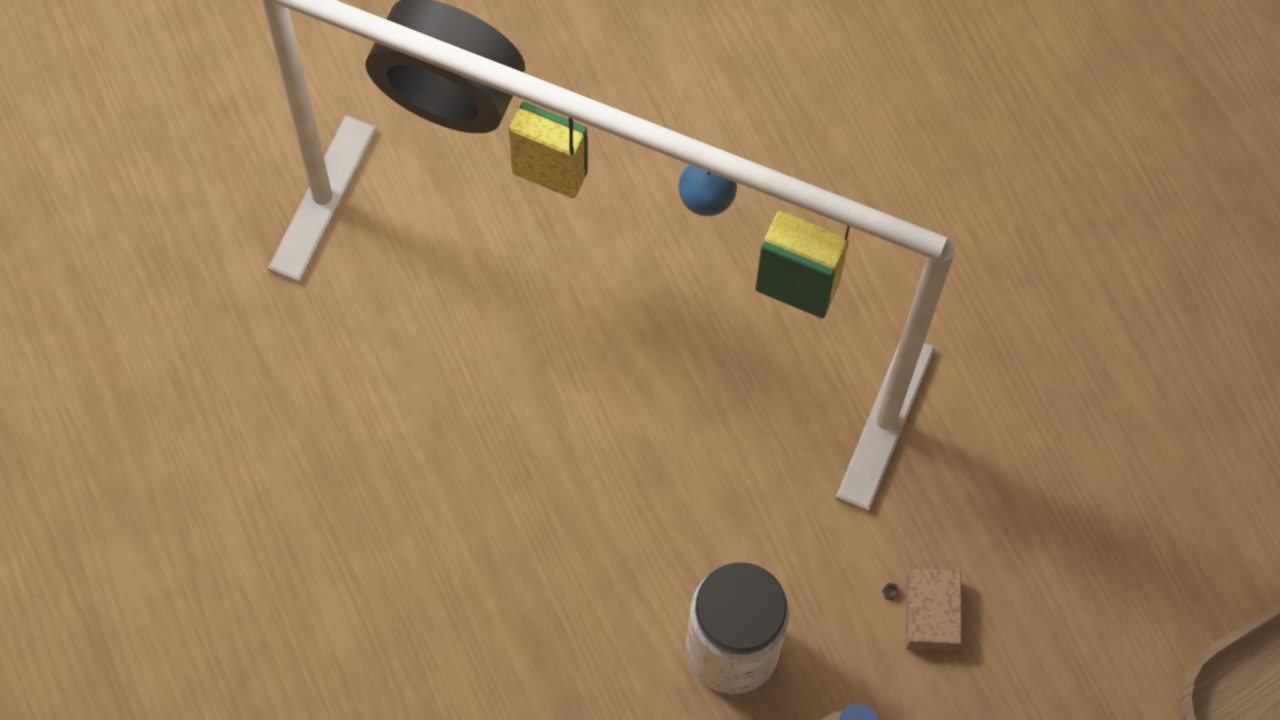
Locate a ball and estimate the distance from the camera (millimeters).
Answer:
(705,191), 1904 millimeters

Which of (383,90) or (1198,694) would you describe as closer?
(383,90)

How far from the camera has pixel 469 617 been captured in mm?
2167

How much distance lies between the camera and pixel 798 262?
1906 mm

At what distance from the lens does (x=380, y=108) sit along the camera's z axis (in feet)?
7.63

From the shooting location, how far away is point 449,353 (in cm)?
224.7

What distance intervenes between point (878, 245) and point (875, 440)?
0.608 feet

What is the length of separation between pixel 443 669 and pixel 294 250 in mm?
394

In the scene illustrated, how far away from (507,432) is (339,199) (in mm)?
260

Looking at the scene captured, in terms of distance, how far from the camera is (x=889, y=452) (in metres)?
2.21

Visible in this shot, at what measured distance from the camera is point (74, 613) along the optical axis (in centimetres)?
216.3

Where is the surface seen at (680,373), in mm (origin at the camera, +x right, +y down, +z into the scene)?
(35, 12, 2244)

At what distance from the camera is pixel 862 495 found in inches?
86.46

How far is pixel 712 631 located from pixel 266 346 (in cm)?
49.5

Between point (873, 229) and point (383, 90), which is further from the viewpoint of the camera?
point (383, 90)

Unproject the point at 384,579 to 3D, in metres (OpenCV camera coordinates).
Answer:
(-0.214, 0.184, 2.177)

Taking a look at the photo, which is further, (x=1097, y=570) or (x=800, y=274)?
(x=1097, y=570)

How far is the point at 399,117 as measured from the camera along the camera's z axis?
7.620ft
